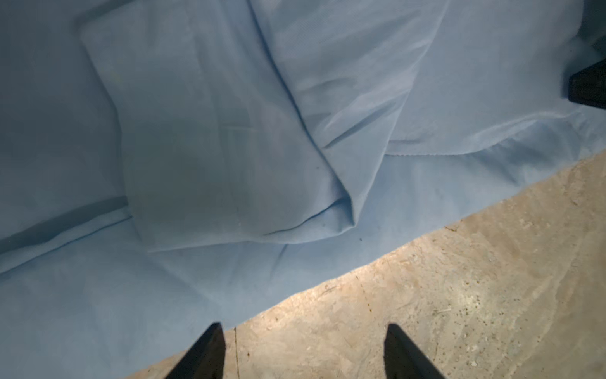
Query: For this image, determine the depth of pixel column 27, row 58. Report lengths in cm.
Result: 12.4 centimeters
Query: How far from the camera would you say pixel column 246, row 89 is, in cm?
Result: 13.6 centimeters
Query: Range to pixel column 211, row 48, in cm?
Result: 13.1 centimeters
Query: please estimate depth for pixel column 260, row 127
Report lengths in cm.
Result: 14.1 centimeters
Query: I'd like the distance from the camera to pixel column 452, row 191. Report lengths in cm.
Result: 16.5 centimeters
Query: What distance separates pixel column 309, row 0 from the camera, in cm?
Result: 12.1 centimeters
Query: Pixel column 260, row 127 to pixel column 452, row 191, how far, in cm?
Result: 12.4 centimeters
